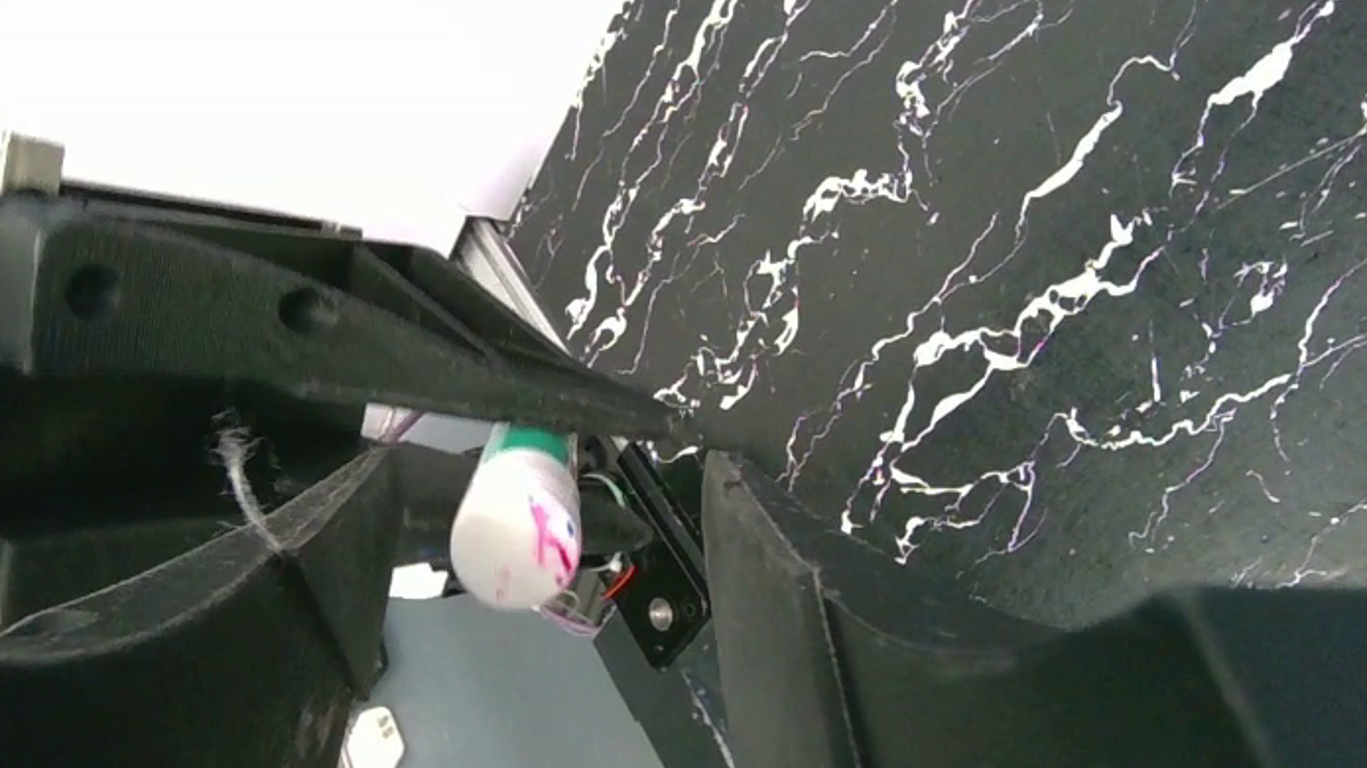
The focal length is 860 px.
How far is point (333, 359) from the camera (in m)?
0.15
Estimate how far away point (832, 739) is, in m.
0.07
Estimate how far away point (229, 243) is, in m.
0.15
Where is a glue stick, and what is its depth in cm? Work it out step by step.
Location: (519, 512)
Edge pixels: (455, 517), (578, 517)
Size in pixels = 578 - 455 = 123 px
Actual size ~ 2.0 cm
Distance from the camera = focal length * actual size / size in pixels = 860 * 2.0 / 123 = 14.0 cm
